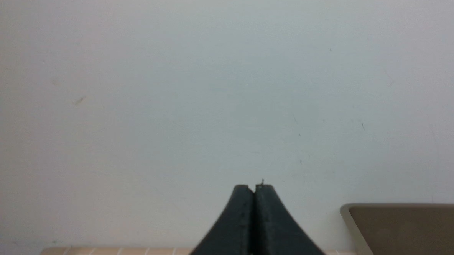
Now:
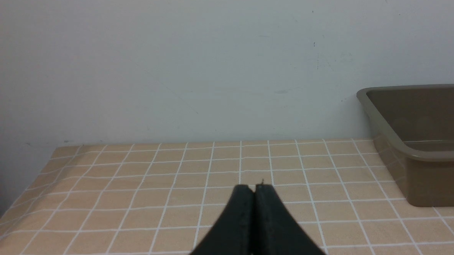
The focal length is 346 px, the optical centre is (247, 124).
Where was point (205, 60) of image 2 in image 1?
[200, 170]
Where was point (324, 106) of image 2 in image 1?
[309, 217]
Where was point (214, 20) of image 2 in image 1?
[210, 135]
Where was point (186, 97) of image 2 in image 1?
[178, 203]
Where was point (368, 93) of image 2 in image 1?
[350, 209]
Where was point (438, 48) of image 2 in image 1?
[412, 170]
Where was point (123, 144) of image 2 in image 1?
[111, 247]
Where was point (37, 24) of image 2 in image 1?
[47, 131]
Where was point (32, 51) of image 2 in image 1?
[37, 155]
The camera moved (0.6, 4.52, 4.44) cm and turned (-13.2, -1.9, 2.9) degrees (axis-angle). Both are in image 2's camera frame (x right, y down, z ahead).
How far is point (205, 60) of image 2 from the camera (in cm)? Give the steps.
In image 1: (200, 170)
Lens distortion: small
Corrected for the turn = (200, 170) rotated by (13.2, 1.9, -2.9) degrees = (212, 92)
Disparity in y = 92 − 60 = 32 px
Pixels from centre = 92 − 124 = -32 px
Depth = (focal length × move down − pixels from centre × move ahead) / disparity = (346 × 4.52 − (-32) × 4.44) / 32 = (1563.92 − (-142.08)) / 32 = 1706 / 32 = 53.3 cm
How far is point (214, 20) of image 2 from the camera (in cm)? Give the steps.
In image 1: (210, 135)
Lens distortion: small
Corrected for the turn = (210, 135) rotated by (13.2, 1.9, -2.9) degrees = (220, 56)
Disparity in y = 56 − 20 = 36 px
Pixels from centre = 56 − 124 = -68 px
Depth = (focal length × move down − pixels from centre × move ahead) / disparity = (346 × 4.52 − (-68) × 4.44) / 36 = (1563.92 − (-301.92)) / 36 = 1865.84 / 36 = 51.8 cm
